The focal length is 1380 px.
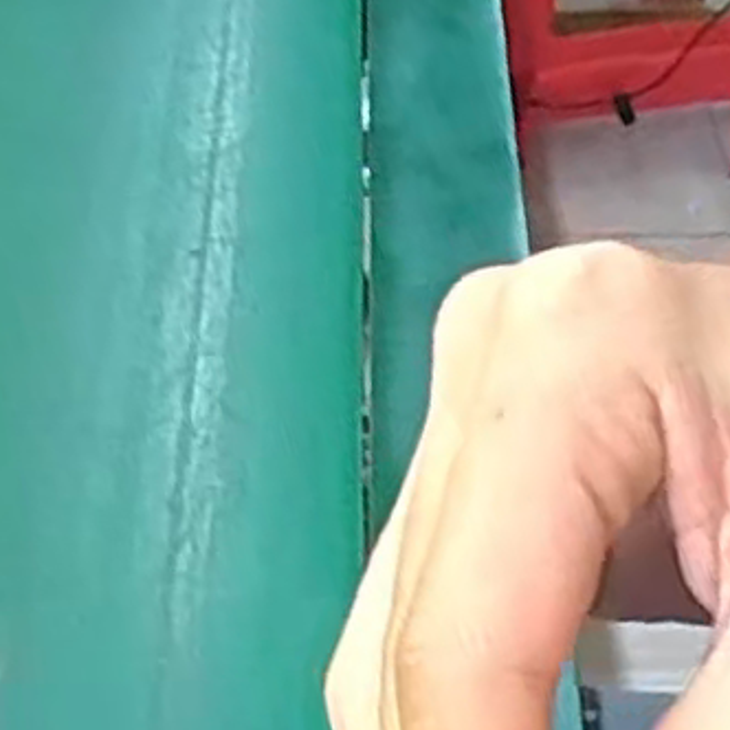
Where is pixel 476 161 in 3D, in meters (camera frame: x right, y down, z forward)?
(0.037, -0.069, 0.468)

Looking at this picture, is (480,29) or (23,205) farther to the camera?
(480,29)

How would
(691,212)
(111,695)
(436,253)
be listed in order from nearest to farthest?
(111,695) → (436,253) → (691,212)

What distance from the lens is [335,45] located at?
52.8 centimetres

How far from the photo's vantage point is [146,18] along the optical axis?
52.0 cm

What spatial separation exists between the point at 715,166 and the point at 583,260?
1.396 m

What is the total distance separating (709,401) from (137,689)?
0.717 feet

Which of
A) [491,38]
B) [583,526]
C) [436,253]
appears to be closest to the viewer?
[583,526]

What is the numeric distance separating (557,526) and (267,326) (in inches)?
10.92

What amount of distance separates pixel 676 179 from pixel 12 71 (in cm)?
110.6

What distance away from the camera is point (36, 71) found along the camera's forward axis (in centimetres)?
50.2

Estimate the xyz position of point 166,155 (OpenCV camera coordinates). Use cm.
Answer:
(-6.9, -7.4, 47.6)

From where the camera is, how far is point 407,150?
1.572 ft

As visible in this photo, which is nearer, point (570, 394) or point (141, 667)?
point (570, 394)

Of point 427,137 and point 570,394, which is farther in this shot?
point 427,137

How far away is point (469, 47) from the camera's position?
0.512 metres

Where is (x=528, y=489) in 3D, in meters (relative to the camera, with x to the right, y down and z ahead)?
(0.019, 0.014, 0.163)

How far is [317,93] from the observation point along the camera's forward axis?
19.99 inches

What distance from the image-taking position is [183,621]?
35.7 cm

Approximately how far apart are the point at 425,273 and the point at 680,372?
0.912ft

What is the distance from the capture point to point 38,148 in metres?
0.481

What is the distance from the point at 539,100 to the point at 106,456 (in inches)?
41.89

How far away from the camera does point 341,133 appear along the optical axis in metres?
0.498
